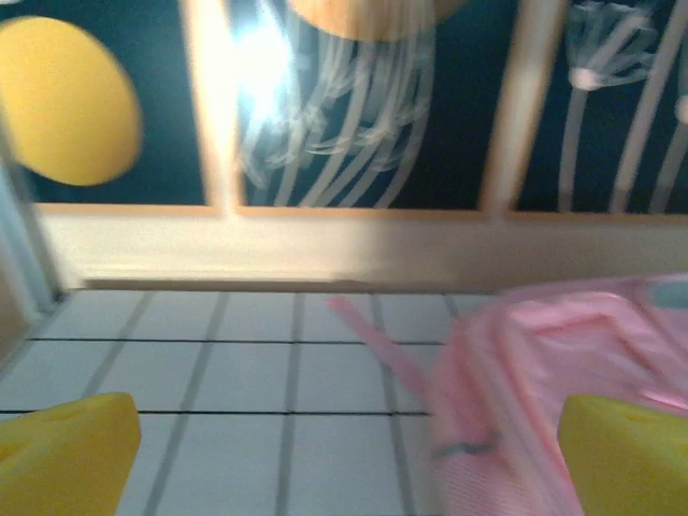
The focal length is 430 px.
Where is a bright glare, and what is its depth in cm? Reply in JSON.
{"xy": [263, 53], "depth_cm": 45.5}
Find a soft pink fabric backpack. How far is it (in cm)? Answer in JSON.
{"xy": [607, 338], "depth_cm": 32.2}
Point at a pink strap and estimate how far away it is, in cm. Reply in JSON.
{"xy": [388, 352], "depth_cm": 48.2}
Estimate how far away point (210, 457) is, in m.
0.363
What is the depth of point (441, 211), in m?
0.553
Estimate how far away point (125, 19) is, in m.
0.436
